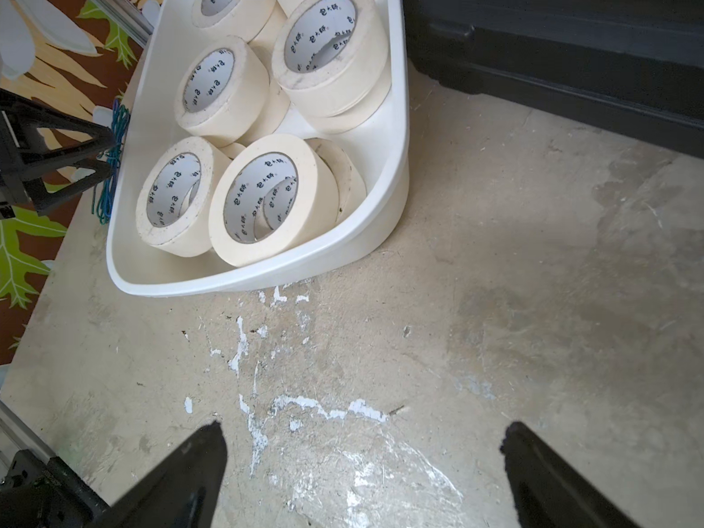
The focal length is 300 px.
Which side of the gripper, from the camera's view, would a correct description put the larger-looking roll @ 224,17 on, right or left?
Left
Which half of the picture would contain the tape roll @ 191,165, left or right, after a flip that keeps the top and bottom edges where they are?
Right
